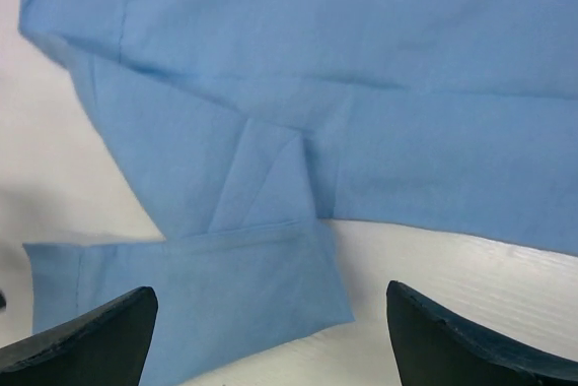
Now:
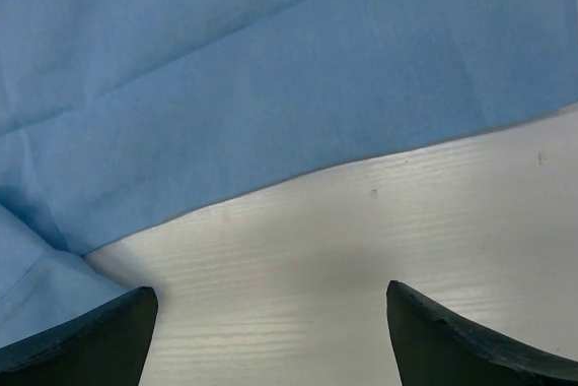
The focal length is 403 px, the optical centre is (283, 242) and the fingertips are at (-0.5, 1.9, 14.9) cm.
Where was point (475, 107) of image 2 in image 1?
out of view
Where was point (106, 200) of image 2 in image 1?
[393, 184]
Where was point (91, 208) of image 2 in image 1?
[374, 185]
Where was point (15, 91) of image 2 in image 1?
[369, 53]
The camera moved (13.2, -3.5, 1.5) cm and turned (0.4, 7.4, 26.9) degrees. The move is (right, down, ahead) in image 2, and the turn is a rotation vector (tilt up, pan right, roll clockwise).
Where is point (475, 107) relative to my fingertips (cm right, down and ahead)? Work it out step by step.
In image 1: out of view, so can't triangulate
Depth ~ 21.8 cm
Right of the camera = (x - centre x) * depth / focal length = (475 - 283) * 21.8 / 403 = 10.4 cm
Down from the camera = (y - centre y) * depth / focal length = (107 - 242) * 21.8 / 403 = -7.3 cm
Offset = (right, down, depth) - fingertips = (10.4, -7.3, 21.8) - (-0.5, 1.9, 14.9) = (10.9, -9.2, 6.9) cm
Is that point where the fingertips would close? no
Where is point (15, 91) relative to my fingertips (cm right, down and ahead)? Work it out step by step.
In image 1: (369, 53)
Lens distortion: small
With the camera's turn undone = (369, 53) rotated by (-0.4, -7.4, -26.9) degrees = (225, 51)
Disparity in x = 225 - 15 = 210 px
Pixels from centre = 225 - 283 = -58 px
Depth = (focal length * move right - pixels from centre * move ahead) / disparity = (403 * 13.2 - (-58) * 1.5) / 210 = (5319.6 - (-87)) / 210 = 5406.6 / 210 = 25.7 cm
Right of the camera ~ -17.4 cm
Down from the camera ~ -9.8 cm
Offset = (right, down, depth) - fingertips = (-17.4, -9.8, 25.7) - (-0.5, 1.9, 14.9) = (-16.9, -11.7, 10.8) cm
Is that point where the fingertips would close? no
